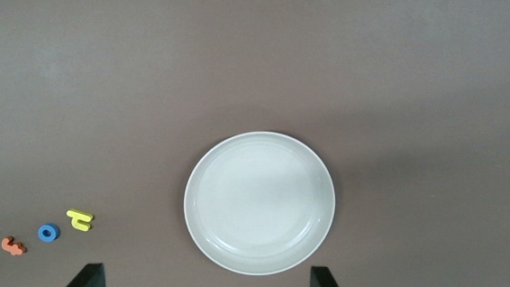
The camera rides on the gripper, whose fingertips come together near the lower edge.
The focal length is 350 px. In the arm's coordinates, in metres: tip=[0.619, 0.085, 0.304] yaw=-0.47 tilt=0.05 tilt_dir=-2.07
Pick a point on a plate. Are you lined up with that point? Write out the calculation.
Plate: at (260, 197)
Where the gripper would land: (223, 155)
Offset right in the image ≈ 0.049 m
Offset up in the image ≈ -0.059 m
Image right, in the arm's axes = (cos(yaw), sin(yaw)) = (cos(-0.47), sin(-0.47)) = (0.892, -0.453)
Image up, in the arm's axes = (-sin(yaw), cos(yaw)) = (0.453, 0.892)
Move = offset right × image right + offset up × image up = 0.049 × (0.892, -0.453) + (-0.059) × (0.453, 0.892) = (0.017, -0.075) m
New position = tip + move = (0.619, 0.085) + (0.017, -0.075) = (0.636, 0.010) m
Length of the move = √(0.017² + (-0.075)²) = 0.077 m
Lined up (within 0.02 m)? 0.077 ≥ 0.02, so no
